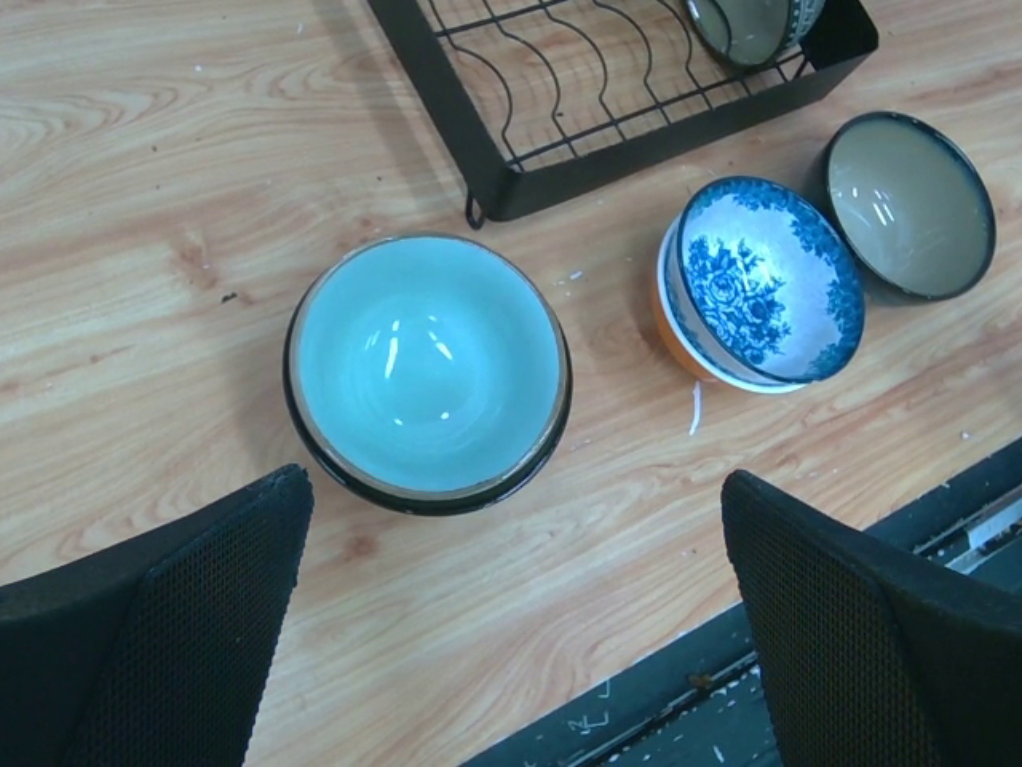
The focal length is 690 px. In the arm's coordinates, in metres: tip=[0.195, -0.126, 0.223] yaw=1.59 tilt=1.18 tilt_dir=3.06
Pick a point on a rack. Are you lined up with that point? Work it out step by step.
Rack: at (577, 88)
Spot straight below the gripper: (409, 544)
Gap right in the image ≈ 0.087 m
Gap up in the image ≈ 0.293 m
Image right, in the arm's axes = (cos(yaw), sin(yaw)) = (cos(1.59), sin(1.59)) = (-0.019, 1.000)
Image up, in the arm's axes = (-sin(yaw), cos(yaw)) = (-1.000, -0.019)
Move = gap right * image right + gap up * image up = 0.087 * (-0.019, 1.000) + 0.293 * (-1.000, -0.019) = (-0.295, 0.081) m
New position = tip + move = (0.195, -0.126) + (-0.295, 0.081) = (-0.100, -0.045) m
Length of the move = sqrt((-0.295)^2 + 0.081^2) = 0.306 m
Lined up (within 0.02 m)? 0.306 >= 0.02, so no
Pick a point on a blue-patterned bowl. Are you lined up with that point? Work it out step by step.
Blue-patterned bowl: at (770, 283)
Spot straight below the gripper: (409, 544)
Gap right in the image ≈ 0.199 m
Gap up in the image ≈ 0.158 m
Image right, in the arm's axes = (cos(yaw), sin(yaw)) = (cos(1.59), sin(1.59)) = (-0.019, 1.000)
Image up, in the arm's axes = (-sin(yaw), cos(yaw)) = (-1.000, -0.019)
Move = gap right * image right + gap up * image up = 0.199 * (-0.019, 1.000) + 0.158 * (-1.000, -0.019) = (-0.162, 0.196) m
New position = tip + move = (0.195, -0.126) + (-0.162, 0.196) = (0.033, 0.070) m
Length of the move = sqrt((-0.162)^2 + 0.196^2) = 0.254 m
Lined up (within 0.02 m)? 0.254 >= 0.02, so no
